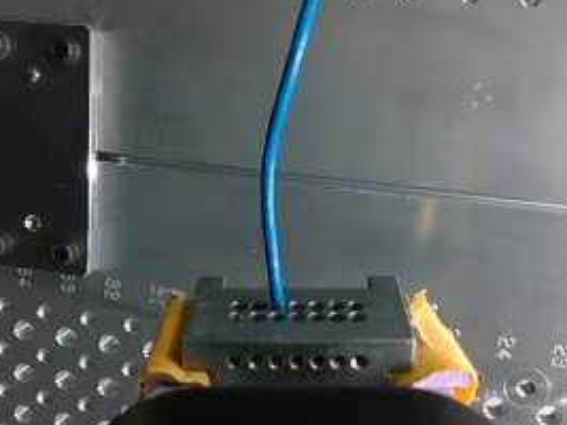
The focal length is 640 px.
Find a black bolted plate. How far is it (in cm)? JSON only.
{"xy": [32, 143], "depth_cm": 25.9}
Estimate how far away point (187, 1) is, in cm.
24.0
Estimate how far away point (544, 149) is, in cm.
22.6
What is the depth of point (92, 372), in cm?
27.9
